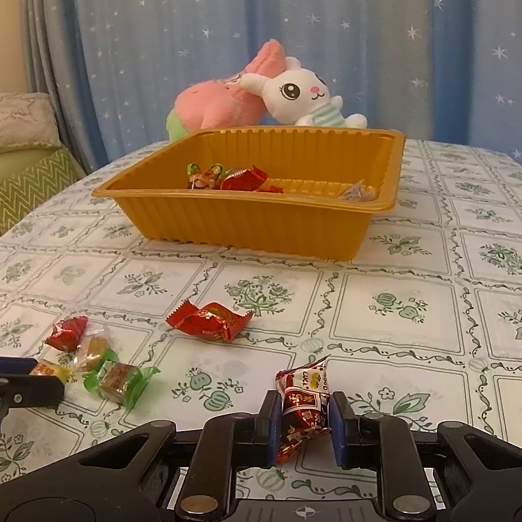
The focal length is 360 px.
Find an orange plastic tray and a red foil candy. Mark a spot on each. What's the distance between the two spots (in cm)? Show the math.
Orange plastic tray: pixel (312, 163), depth ≈ 40.0 cm
Red foil candy: pixel (213, 322), depth ≈ 20.8 cm
Gap across the image ≈ 19.2 cm
Depth gap = 40.0 − 20.8 = 19.2 cm
Straight-line distance = √(gap across the image² + depth gap²) = √(19.2² + 19.2²) = 27.2 cm
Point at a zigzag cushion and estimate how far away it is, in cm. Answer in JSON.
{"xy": [3, 202], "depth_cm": 84.0}
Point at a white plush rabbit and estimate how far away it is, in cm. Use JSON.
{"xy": [296, 97], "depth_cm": 45.8}
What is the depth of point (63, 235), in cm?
36.6
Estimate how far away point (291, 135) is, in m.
0.39
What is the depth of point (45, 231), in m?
0.39
